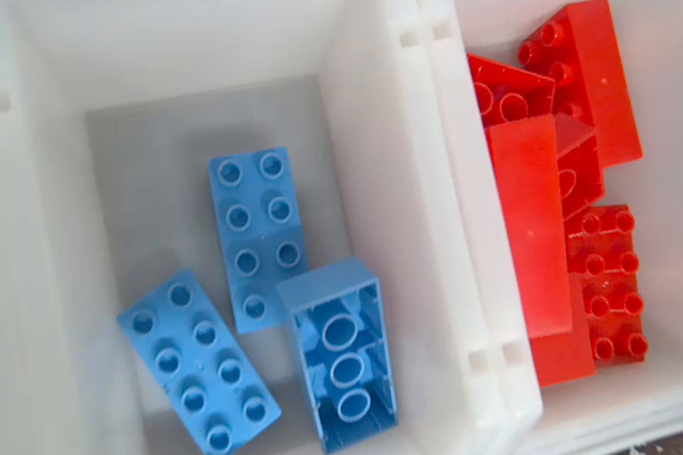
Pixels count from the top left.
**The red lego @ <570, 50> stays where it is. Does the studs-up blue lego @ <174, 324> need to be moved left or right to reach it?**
right

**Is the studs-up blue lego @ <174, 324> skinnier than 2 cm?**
no

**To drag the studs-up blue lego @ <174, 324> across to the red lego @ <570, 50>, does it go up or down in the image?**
up

